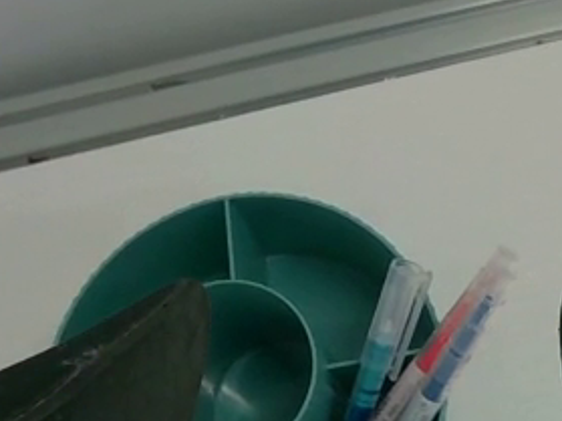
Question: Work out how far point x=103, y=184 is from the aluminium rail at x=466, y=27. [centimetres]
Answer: 22.4 cm

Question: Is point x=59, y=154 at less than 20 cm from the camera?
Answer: no

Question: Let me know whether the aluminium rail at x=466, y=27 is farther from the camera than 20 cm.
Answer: yes

